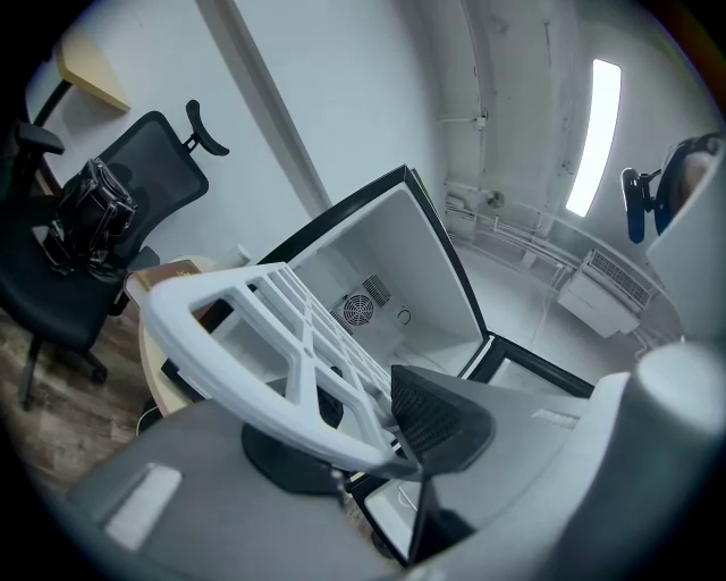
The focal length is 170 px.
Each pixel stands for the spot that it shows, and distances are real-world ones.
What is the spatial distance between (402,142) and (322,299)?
1.53m

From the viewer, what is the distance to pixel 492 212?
1653mm

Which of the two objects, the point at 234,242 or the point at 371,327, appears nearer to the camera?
the point at 371,327

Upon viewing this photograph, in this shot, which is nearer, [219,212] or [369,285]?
[369,285]

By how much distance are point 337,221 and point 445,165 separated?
221.9cm

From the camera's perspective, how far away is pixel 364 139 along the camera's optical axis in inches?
38.81

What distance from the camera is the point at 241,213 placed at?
83.7 cm

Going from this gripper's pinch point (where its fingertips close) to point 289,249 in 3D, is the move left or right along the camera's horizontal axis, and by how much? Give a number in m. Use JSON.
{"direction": "left", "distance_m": 0.092}

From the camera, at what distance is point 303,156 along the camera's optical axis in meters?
0.88

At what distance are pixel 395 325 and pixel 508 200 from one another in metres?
2.02

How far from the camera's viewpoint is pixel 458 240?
2.36m

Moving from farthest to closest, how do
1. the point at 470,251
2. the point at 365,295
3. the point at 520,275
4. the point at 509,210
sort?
the point at 470,251, the point at 520,275, the point at 509,210, the point at 365,295

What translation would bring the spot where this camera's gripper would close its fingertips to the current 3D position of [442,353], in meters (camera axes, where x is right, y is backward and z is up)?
(0.175, -0.260, -0.104)

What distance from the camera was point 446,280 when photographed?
297mm

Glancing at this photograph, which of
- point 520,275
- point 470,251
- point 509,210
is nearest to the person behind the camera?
point 509,210

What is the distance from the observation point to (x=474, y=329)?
0.32m

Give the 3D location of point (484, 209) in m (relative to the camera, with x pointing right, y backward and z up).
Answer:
(1.434, -1.708, 0.936)

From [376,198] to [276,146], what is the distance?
1.04 metres

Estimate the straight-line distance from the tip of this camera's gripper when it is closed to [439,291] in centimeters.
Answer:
27.0

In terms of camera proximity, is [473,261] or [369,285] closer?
[369,285]

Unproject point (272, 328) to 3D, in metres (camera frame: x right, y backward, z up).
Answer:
(-0.036, -0.061, -0.016)

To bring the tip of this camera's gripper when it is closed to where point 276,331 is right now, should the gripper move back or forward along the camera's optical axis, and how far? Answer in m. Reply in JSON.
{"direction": "back", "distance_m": 0.048}

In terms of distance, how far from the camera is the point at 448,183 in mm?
1817

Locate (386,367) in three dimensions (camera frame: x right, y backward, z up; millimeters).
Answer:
(57, -445, -221)

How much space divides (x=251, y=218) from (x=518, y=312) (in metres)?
2.70

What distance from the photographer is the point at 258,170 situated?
779 mm

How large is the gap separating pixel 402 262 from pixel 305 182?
3.296 ft
